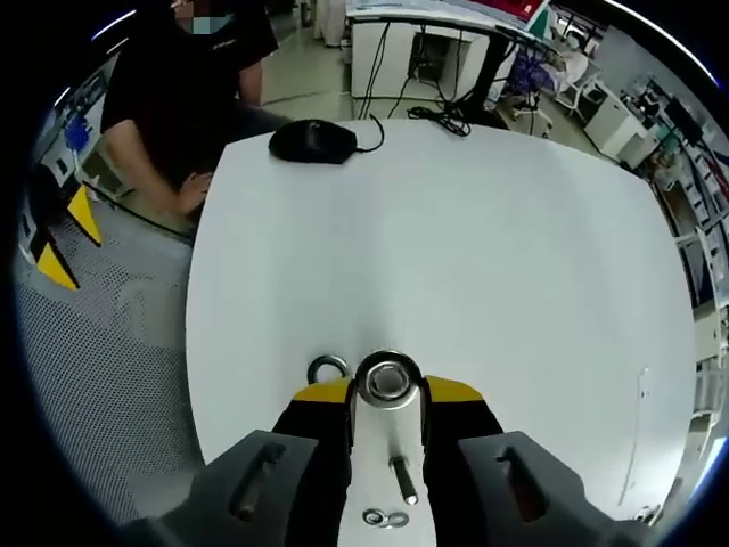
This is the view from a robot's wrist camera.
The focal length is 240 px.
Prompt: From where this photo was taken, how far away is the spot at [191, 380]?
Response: That's 16.8 centimeters.

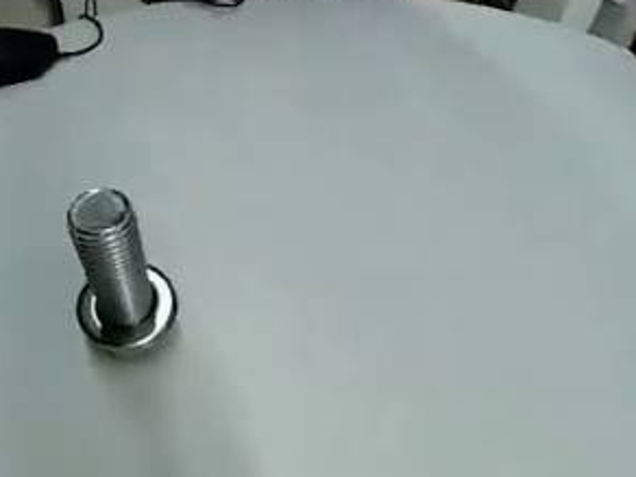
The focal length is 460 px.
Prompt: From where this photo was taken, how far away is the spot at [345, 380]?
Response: That's 17.4 centimeters.

